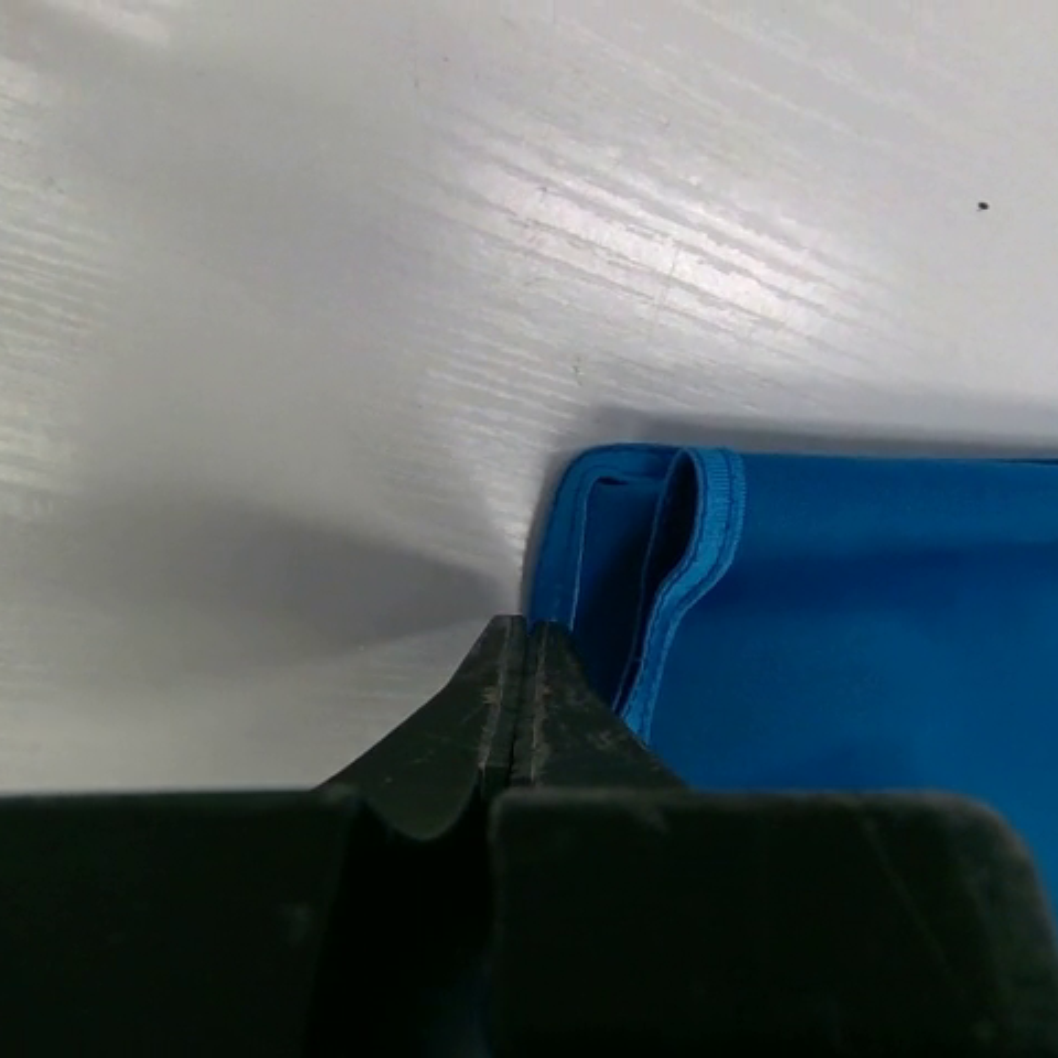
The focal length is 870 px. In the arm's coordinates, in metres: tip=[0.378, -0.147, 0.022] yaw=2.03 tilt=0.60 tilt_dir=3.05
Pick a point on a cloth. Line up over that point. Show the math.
Cloth: at (1026, 638)
Spot straight below the gripper: (512, 609)
Offset right in the image ≈ 0.128 m
Offset up in the image ≈ -0.029 m
Image right, in the arm's axes = (cos(yaw), sin(yaw)) = (cos(2.03), sin(2.03)) = (-0.443, 0.896)
Image up, in the arm's axes = (-sin(yaw), cos(yaw)) = (-0.896, -0.443)
Move = offset right · image right + offset up · image up = 0.128 · (-0.443, 0.896) + (-0.029) · (-0.896, -0.443) = (-0.031, 0.128) m
Goal = tip + move = (0.378, -0.147) + (-0.031, 0.128) = (0.347, -0.019) m
Distance to move = √((-0.031)² + 0.128²) = 0.132 m
Lined up already (within 0.02 m)? 0.132 ≥ 0.02, so no
